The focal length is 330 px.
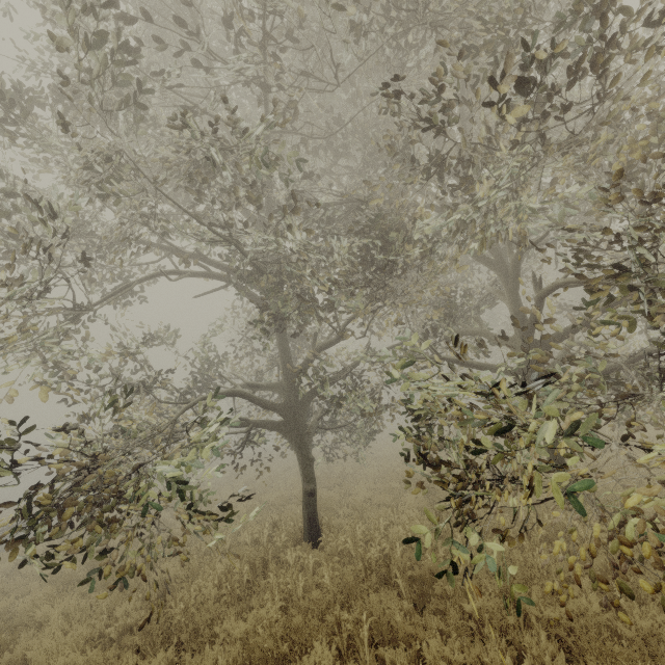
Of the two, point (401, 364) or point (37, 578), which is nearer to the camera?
point (401, 364)

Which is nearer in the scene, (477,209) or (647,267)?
(647,267)

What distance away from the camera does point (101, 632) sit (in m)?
6.12

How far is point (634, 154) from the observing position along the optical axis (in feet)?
11.1

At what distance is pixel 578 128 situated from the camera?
8.12 metres

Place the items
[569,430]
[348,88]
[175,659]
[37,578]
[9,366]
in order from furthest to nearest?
[37,578], [348,88], [9,366], [175,659], [569,430]

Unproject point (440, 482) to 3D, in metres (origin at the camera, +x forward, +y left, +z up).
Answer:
(4.17, -1.35, -1.88)

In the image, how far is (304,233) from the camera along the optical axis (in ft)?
15.9

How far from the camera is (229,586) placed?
5.96 metres

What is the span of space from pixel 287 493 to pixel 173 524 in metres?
4.51

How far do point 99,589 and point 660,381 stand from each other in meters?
11.7

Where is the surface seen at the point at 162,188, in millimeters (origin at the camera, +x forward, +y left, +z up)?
(10555, 5393, 4568)

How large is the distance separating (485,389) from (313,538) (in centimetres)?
688

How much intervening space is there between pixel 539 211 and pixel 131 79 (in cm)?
657

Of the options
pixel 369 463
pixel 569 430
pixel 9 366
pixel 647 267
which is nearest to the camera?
pixel 569 430

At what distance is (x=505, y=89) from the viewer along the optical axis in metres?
2.78

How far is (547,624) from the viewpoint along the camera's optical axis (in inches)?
165

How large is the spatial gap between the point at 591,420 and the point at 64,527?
18.9 ft

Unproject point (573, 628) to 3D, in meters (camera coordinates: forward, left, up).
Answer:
(3.92, -2.84, -3.49)

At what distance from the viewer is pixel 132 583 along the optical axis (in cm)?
755

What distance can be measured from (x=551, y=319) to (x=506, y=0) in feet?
13.3

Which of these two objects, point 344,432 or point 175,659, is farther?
point 344,432

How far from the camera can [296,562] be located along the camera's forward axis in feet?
22.8
